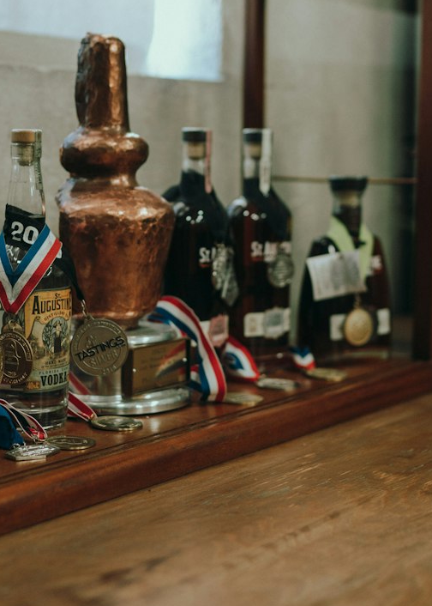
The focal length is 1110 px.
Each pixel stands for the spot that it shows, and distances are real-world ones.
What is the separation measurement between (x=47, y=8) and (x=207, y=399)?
0.58 metres

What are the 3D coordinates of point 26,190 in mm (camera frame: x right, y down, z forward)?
(-176, -103, 1015)

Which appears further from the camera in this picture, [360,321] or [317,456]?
[360,321]

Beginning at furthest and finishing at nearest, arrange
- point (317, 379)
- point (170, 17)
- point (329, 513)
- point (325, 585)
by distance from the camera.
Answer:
point (170, 17)
point (317, 379)
point (329, 513)
point (325, 585)

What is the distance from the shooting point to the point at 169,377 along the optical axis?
1.16 meters

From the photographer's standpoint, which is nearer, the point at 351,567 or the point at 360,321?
the point at 351,567

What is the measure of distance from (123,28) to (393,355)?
58cm

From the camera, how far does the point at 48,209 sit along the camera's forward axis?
1.43 metres

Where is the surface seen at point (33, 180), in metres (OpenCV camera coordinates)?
(-0.17, -0.11, 1.02)

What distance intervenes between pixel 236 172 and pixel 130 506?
34.6 inches

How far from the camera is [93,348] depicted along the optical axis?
1072 millimetres

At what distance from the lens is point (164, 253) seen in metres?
1.13

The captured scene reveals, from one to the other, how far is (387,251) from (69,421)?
540 mm

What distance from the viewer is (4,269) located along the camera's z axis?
990mm

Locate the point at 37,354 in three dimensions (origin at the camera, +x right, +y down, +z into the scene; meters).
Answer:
(-0.16, 0.05, 0.99)

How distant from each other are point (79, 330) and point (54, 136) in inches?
16.4

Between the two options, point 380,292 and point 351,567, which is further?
point 380,292

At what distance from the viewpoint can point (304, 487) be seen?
100 centimetres

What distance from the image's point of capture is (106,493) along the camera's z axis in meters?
0.95

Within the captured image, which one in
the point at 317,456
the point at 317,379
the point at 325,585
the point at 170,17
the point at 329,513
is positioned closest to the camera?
the point at 325,585

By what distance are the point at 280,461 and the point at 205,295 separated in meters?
0.23

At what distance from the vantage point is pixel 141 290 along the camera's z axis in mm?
1106

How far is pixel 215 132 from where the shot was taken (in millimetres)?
1675
